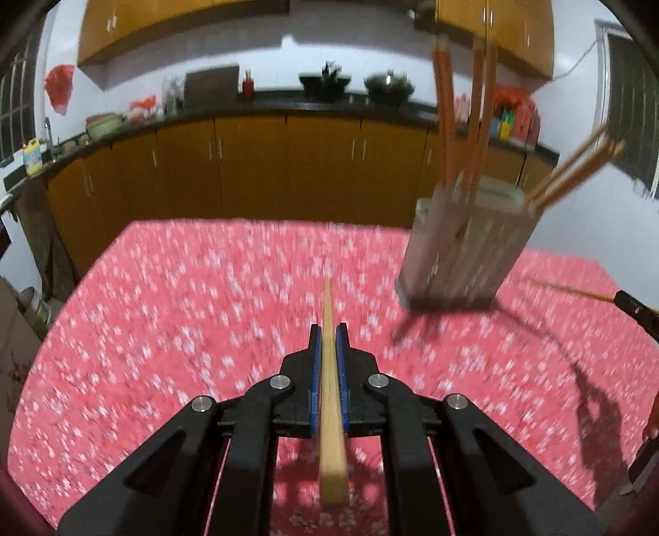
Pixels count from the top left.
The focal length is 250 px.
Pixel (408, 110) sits 137.3 cm from the camera.
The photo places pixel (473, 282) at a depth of 25.3 cm.
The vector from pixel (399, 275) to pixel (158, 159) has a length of 149.7 cm.
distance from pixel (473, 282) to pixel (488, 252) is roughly 4.4 cm
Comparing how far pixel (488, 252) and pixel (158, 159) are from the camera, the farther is pixel (158, 159).
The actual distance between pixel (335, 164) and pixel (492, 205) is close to 121.2 cm.
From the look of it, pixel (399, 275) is 29.8 cm from the camera.
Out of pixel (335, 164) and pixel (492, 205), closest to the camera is pixel (492, 205).
